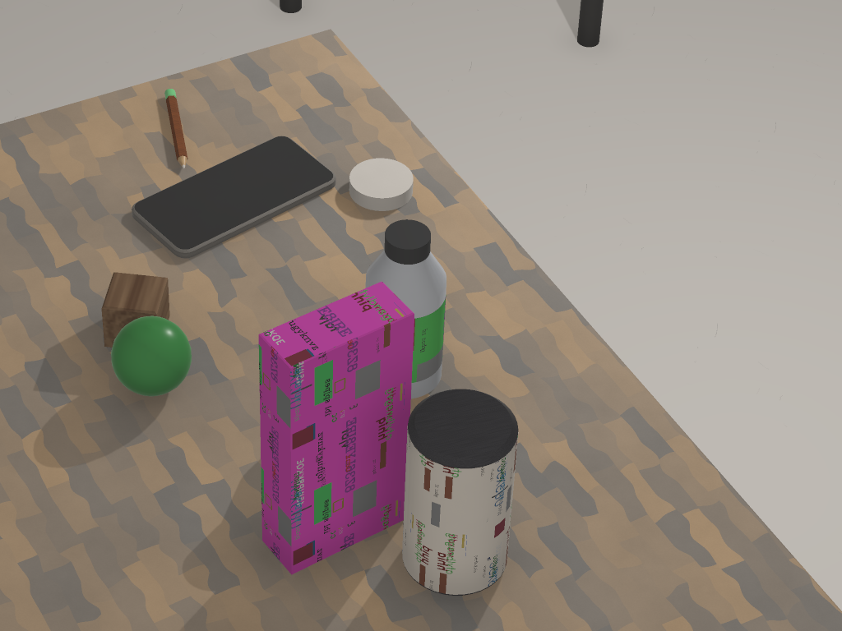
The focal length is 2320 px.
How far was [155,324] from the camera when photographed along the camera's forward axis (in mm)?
1533

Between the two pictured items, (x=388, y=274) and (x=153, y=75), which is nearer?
(x=388, y=274)

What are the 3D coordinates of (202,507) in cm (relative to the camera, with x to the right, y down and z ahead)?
(-14.0, 12.3, 148.6)

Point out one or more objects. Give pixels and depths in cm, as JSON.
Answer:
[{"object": "cap", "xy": [381, 184], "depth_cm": 171.5}, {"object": "ball", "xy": [151, 356], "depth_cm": 152.3}]

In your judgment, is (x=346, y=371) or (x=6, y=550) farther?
(x=6, y=550)

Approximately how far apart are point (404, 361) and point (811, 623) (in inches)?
11.92

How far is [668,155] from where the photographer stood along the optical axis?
2746 mm

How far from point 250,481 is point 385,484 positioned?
0.345ft

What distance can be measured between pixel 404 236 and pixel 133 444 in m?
0.226

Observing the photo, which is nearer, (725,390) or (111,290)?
(111,290)

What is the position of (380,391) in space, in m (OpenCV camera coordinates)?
(-0.024, 0.046, 1.388)

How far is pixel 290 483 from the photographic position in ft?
4.561

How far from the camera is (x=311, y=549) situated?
4.729 ft

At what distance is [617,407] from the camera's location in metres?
1.566

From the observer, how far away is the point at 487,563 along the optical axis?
1.421 m

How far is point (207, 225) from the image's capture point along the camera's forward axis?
168.0 centimetres

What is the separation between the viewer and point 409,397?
4.623ft

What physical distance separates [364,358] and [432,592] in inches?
6.74
